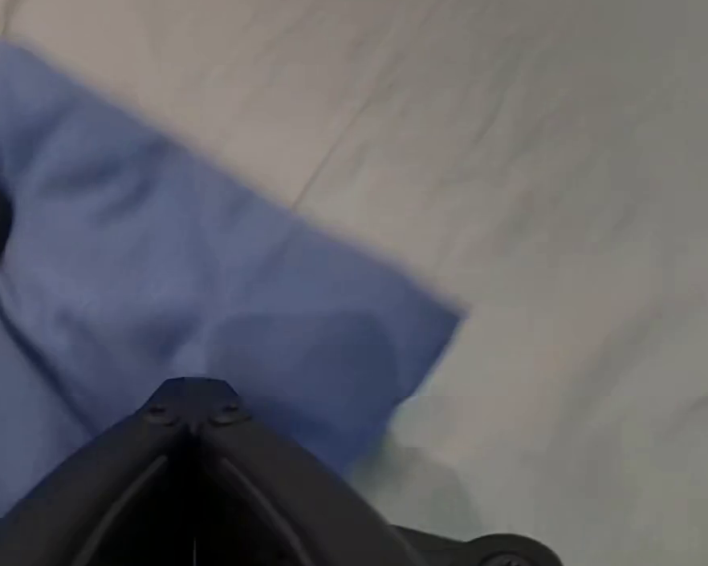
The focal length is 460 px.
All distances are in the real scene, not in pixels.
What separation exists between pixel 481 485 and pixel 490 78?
0.21m

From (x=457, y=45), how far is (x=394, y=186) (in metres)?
0.12

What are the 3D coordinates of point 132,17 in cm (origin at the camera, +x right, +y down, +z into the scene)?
(-12.8, -16.2, 21.9)

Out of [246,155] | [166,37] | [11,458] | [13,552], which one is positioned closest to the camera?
[13,552]

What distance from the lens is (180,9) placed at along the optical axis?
0.744 feet

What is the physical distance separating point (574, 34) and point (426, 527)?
0.32 metres

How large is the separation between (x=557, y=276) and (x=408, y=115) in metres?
0.11

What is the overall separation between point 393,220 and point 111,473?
154mm

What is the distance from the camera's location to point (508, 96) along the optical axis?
241 mm

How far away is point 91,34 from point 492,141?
238 millimetres

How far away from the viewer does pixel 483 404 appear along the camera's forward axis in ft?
0.58

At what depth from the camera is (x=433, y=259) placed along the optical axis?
0.637 ft

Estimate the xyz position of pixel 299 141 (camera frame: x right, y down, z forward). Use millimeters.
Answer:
(-24, -65, 204)

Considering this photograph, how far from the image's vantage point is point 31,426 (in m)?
0.13

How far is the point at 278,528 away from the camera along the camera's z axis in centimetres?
6.6

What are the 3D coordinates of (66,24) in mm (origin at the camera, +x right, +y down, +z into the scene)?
(-171, -160, 208)

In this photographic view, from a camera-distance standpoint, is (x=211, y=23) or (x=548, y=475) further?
(x=211, y=23)

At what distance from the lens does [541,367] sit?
187 mm

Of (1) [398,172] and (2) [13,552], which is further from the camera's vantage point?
(1) [398,172]

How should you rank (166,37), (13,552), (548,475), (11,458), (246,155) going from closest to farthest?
(13,552) → (11,458) → (548,475) → (246,155) → (166,37)

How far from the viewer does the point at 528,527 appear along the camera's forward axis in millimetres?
164

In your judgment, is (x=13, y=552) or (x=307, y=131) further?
(x=307, y=131)

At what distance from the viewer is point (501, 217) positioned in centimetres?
20.9
